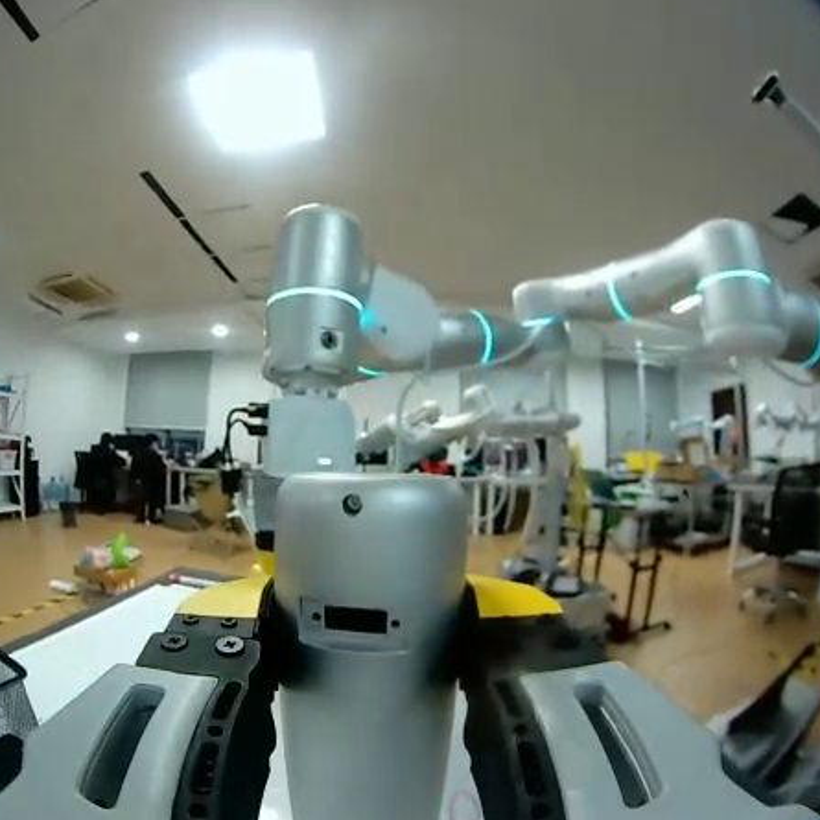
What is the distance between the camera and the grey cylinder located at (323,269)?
Roughly 358 millimeters from the viewpoint.
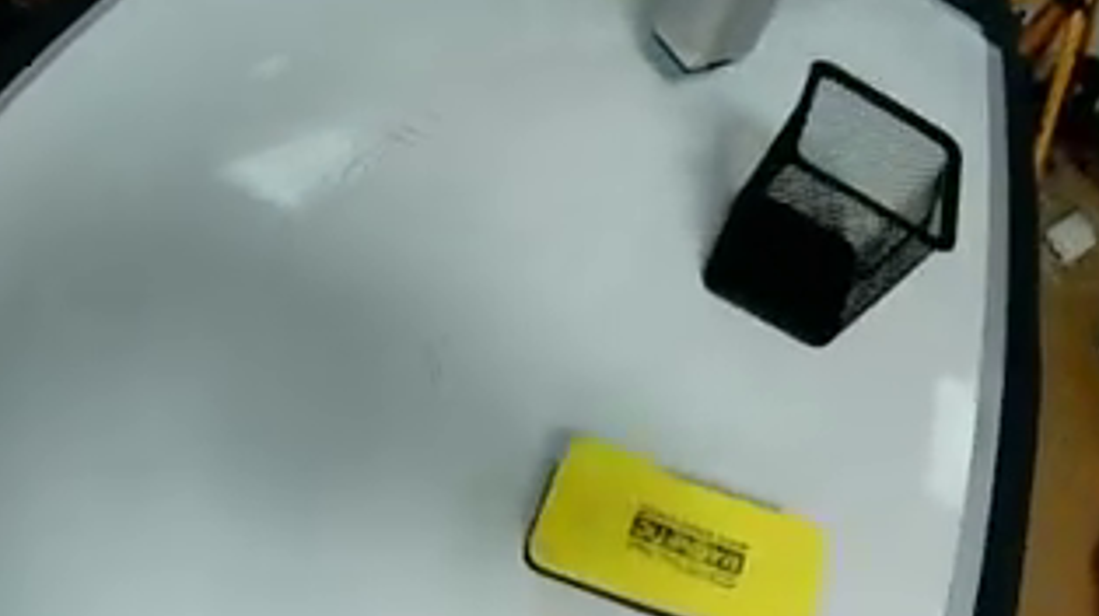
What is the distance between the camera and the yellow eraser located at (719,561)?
Roughly 269 millimeters from the viewpoint.
